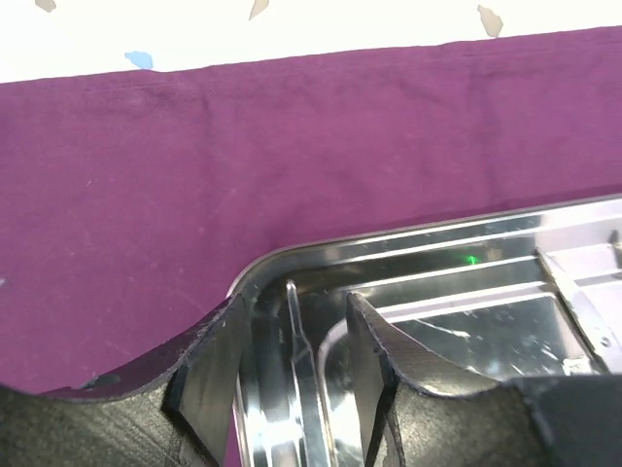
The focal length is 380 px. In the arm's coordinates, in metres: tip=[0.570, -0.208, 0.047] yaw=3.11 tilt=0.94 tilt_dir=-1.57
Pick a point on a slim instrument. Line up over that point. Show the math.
Slim instrument: at (290, 292)
Going straight down, the gripper lands at: (300, 295)
Error right in the picture ≈ -0.005 m
Error up in the picture ≈ 0.002 m
Picture right, in the arm's axes = (cos(yaw), sin(yaw)) = (cos(3.11), sin(3.11)) = (-1.000, 0.032)
Picture up, in the arm's axes = (-sin(yaw), cos(yaw)) = (-0.032, -1.000)
Move = error right * picture right + error up * picture up = -0.005 * (-1.000, 0.032) + 0.002 * (-0.032, -1.000) = (0.005, -0.002) m
Goal = tip + move = (0.570, -0.208) + (0.005, -0.002) = (0.575, -0.210) m
Distance to move = sqrt(0.005^2 + (-0.002)^2) = 0.005 m
Lined up to begin with (within 0.02 m)? 0.005 < 0.02, so yes
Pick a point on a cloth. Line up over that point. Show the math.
Cloth: at (175, 166)
Going straight down, the gripper lands at: (300, 295)
Error right in the picture ≈ -0.060 m
Error up in the picture ≈ 0.059 m
Picture right, in the arm's axes = (cos(yaw), sin(yaw)) = (cos(3.11), sin(3.11)) = (-1.000, 0.032)
Picture up, in the arm's axes = (-sin(yaw), cos(yaw)) = (-0.032, -1.000)
Move = error right * picture right + error up * picture up = -0.060 * (-1.000, 0.032) + 0.059 * (-0.032, -1.000) = (0.058, -0.061) m
Goal = tip + move = (0.570, -0.208) + (0.058, -0.061) = (0.628, -0.269) m
Distance to move = sqrt(0.058^2 + (-0.061)^2) = 0.084 m
Lined up to begin with (within 0.02 m)? 0.084 >= 0.02, so no
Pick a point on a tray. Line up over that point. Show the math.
Tray: at (428, 238)
Going straight down, the gripper lands at: (300, 295)
Error right in the picture ≈ 0.057 m
Error up in the picture ≈ 0.026 m
Picture right, in the arm's axes = (cos(yaw), sin(yaw)) = (cos(3.11), sin(3.11)) = (-1.000, 0.032)
Picture up, in the arm's axes = (-sin(yaw), cos(yaw)) = (-0.032, -1.000)
Move = error right * picture right + error up * picture up = 0.057 * (-1.000, 0.032) + 0.026 * (-0.032, -1.000) = (-0.058, -0.024) m
Goal = tip + move = (0.570, -0.208) + (-0.058, -0.024) = (0.512, -0.232) m
Distance to move = sqrt((-0.058)^2 + (-0.024)^2) = 0.063 m
Lined up to begin with (within 0.02 m)? 0.063 >= 0.02, so no
